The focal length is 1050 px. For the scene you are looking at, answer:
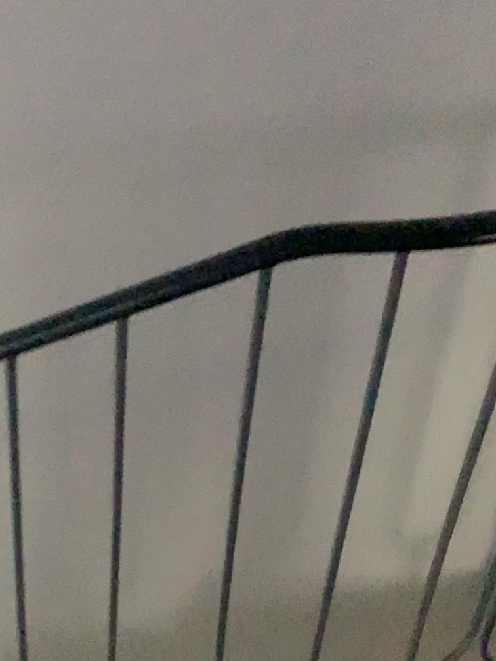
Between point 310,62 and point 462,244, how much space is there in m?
0.43

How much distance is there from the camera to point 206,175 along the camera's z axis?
1.58 m

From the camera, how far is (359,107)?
1537mm

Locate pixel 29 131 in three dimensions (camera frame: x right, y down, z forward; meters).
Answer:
(-0.31, -0.28, 1.52)

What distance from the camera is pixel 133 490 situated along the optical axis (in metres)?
1.90

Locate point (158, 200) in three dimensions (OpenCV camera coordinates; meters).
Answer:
(-0.14, -0.19, 1.60)

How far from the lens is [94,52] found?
1.47 m

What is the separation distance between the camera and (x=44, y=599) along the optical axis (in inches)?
80.5

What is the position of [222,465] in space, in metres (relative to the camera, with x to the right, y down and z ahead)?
(-0.05, 0.24, 1.88)

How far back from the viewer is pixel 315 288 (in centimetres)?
171

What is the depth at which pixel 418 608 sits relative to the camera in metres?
1.57

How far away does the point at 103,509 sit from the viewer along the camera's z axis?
6.31 feet

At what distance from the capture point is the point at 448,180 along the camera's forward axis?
5.23 feet

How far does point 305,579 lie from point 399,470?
0.31m
